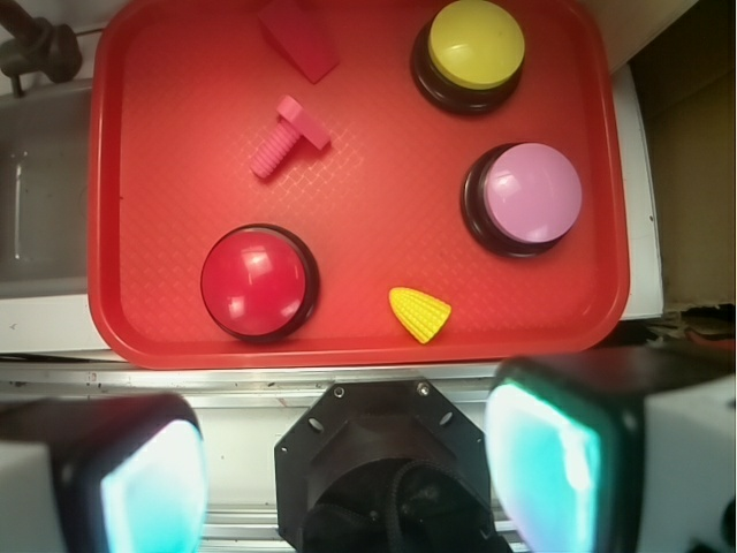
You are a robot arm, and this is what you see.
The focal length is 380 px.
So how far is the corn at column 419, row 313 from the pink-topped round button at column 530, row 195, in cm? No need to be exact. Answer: 12
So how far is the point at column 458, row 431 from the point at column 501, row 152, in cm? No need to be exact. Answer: 20
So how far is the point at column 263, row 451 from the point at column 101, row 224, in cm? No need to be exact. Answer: 22
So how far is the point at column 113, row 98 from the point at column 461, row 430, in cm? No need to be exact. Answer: 37
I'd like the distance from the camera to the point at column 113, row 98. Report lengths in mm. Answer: 296
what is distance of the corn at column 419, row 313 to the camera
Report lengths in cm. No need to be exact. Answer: 27
